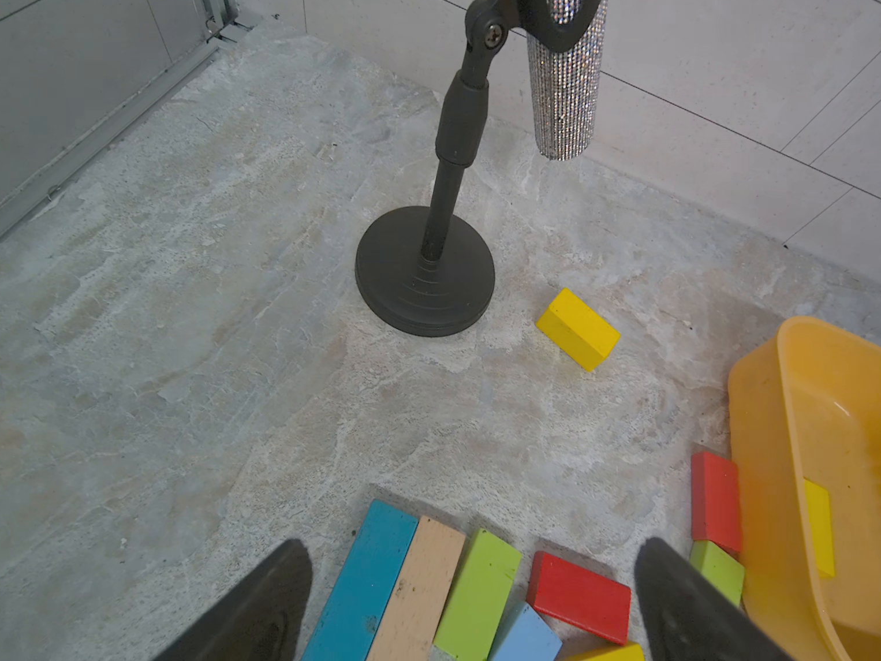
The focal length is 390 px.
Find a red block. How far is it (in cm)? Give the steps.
Location: (573, 594)
Edges: (530, 577), (628, 617)
Size in pixels = sqrt((628 - 530)^2 + (617 - 577)^2) = 106 px
Real size: about 6.2 cm
Distance = focal length * real size / size in pixels = 390 * 6.2 / 106 = 22.8 cm
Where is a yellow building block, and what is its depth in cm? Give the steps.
Location: (573, 325)
Edges: (549, 305), (607, 355)
Size in pixels = sqrt((607 - 549)^2 + (355 - 305)^2) = 77 px
Real size: about 5.5 cm
Distance = focal length * real size / size in pixels = 390 * 5.5 / 77 = 27.9 cm
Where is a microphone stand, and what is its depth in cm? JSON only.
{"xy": [427, 287], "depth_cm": 28.7}
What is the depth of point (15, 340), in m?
0.222
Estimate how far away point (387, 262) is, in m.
0.289
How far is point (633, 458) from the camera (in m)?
0.285
